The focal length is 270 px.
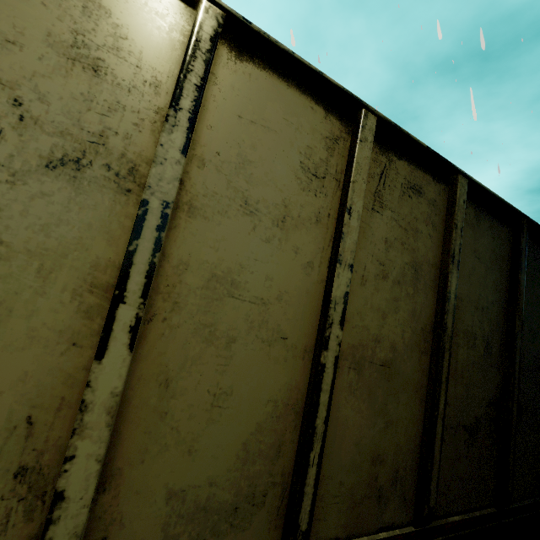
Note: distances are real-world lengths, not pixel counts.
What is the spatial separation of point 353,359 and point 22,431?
1728mm

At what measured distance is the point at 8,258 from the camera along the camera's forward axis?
1074 mm

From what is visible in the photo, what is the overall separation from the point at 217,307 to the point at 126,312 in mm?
430

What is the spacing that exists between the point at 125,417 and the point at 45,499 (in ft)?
1.26

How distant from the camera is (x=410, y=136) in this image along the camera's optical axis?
2.07m

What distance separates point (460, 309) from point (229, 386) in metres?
2.16

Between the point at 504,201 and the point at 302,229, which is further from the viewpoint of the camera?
the point at 504,201

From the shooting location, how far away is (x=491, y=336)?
2607 mm

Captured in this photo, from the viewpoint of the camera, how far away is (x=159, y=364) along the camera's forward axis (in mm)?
1299

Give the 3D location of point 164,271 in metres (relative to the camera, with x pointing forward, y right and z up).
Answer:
(1.33, -0.52, -0.01)

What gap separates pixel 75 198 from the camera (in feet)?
3.88

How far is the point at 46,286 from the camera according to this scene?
112 centimetres

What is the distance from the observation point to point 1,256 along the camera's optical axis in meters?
1.06

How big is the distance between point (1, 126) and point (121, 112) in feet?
1.49

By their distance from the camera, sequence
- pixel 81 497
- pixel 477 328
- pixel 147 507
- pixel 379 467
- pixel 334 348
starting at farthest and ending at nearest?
pixel 477 328, pixel 379 467, pixel 334 348, pixel 147 507, pixel 81 497

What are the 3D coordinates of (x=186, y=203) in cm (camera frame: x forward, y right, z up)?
(139, -43, 34)

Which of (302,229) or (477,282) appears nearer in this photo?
(302,229)

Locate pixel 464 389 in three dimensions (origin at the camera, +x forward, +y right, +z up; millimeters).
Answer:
(2371, 1708, -1048)

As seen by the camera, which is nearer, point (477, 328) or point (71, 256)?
point (71, 256)

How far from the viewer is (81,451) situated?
1.08m

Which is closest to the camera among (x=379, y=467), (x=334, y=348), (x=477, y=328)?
(x=334, y=348)

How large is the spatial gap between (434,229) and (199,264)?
2.01m

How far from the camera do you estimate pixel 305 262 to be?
1.70m
